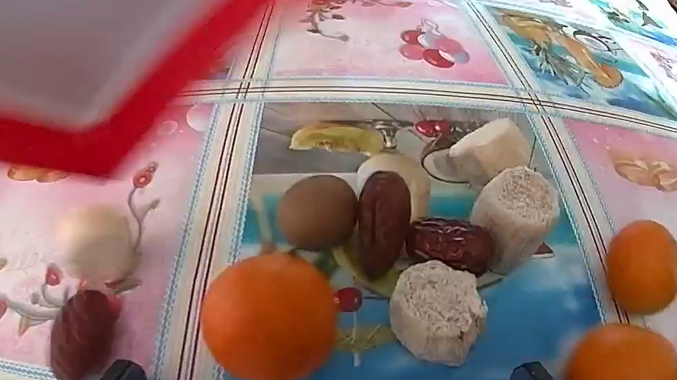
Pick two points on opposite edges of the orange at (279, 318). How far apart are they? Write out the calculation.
True size ~ 3.2 cm
Endpoints: (200, 318), (337, 318)
Apparent size = 337 - 200 = 137 px
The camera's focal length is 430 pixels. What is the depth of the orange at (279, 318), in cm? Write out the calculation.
Depth = focal length * true size / apparent size = 430 * 3.2 / 137 = 10.0 cm
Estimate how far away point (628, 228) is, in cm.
11.0
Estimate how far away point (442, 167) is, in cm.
15.4
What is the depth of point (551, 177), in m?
0.153
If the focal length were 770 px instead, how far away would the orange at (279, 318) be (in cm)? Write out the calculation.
Depth = focal length * true size / apparent size = 770 * 3.2 / 137 = 18.0 cm
